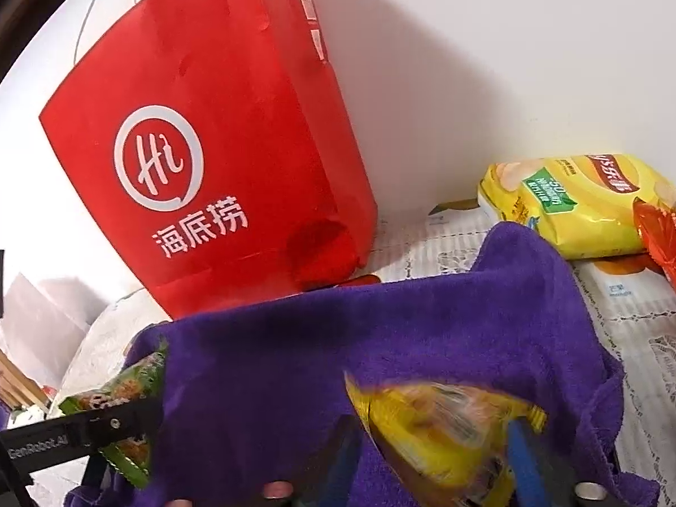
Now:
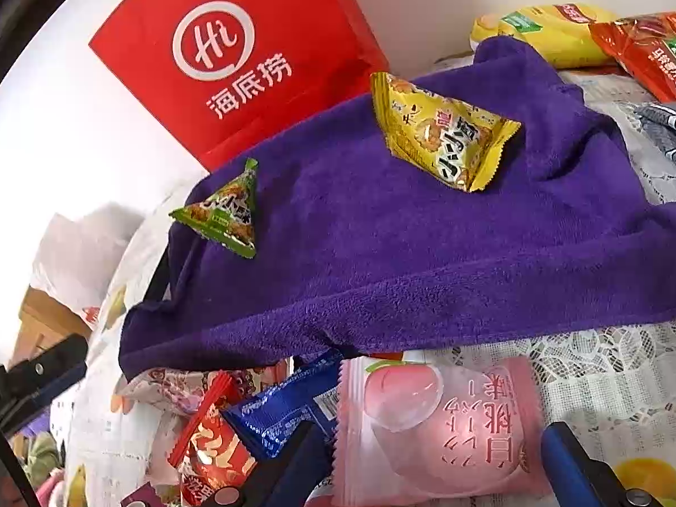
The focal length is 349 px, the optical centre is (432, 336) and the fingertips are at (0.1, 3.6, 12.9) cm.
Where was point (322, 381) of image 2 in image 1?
out of view
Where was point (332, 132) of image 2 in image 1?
[281, 331]
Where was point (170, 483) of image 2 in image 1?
out of view
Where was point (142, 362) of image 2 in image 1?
out of view
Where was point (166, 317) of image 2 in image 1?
out of view
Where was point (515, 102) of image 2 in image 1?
[525, 350]
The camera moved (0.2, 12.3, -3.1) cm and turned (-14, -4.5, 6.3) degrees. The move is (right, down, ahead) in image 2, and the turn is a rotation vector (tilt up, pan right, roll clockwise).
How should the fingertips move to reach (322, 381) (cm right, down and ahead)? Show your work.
Match in image 1: out of view, so can't triangulate
Depth by eye ≈ 13.6 cm
Right of the camera ≈ -4.5 cm
Down from the camera ≈ 1.8 cm
From the fingertips = (right, down, depth) − fingertips = (-4.5, 1.8, 13.6) − (0.1, 3.6, 12.9) = (-4.6, -1.8, 0.7) cm
Between the fingers? maybe
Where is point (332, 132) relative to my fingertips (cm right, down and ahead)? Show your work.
Match in image 1: (281, 331)
Lens distortion: too large to triangulate
Depth by eye ≈ 24.5 cm
Right of the camera ≈ -8.3 cm
Down from the camera ≈ -16.9 cm
From the fingertips = (right, down, depth) − fingertips = (-8.3, -16.9, 24.5) − (0.1, 3.6, 12.9) = (-8.4, -20.5, 11.6) cm
Between the fingers? no
